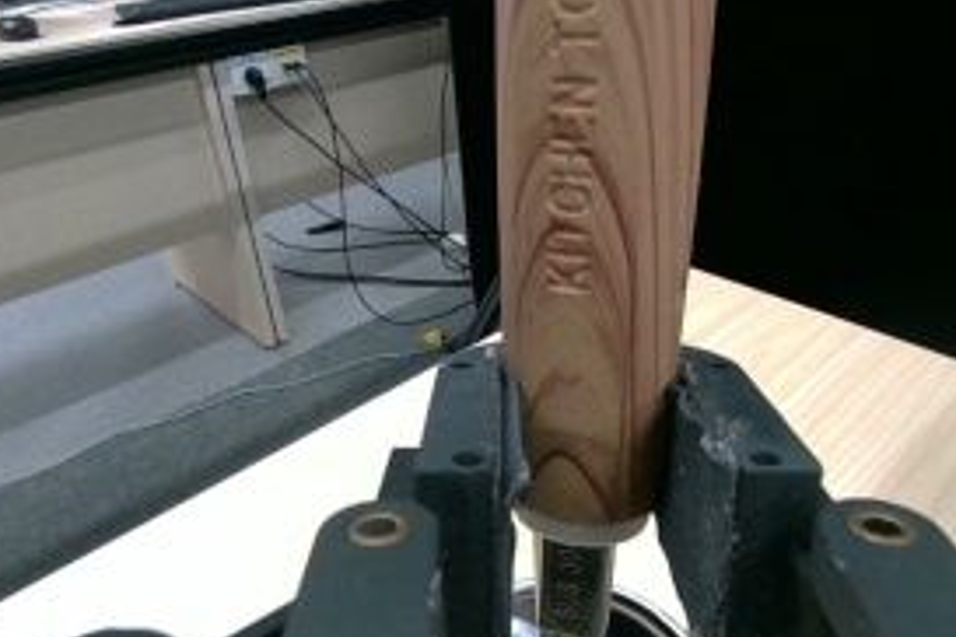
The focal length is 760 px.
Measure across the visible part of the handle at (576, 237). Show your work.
True size ≈ 2.2 cm
Edges: (502, 237), (691, 237)
Size in the image = 691 − 502 = 189 px
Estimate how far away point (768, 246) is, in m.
1.11
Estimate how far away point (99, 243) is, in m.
1.46
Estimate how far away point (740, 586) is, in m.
0.08
